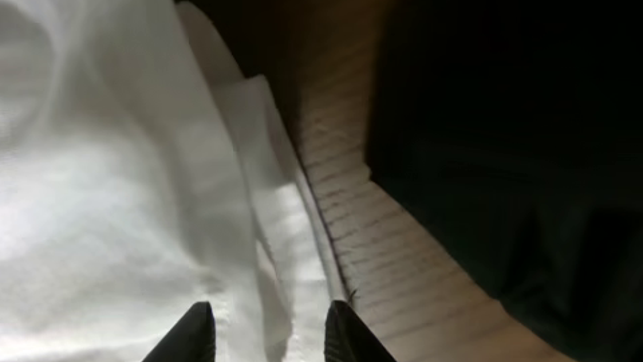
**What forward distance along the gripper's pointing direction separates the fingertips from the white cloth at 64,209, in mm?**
37

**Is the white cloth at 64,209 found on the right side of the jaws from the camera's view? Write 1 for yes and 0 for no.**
0

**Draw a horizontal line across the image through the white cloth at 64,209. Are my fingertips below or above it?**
below

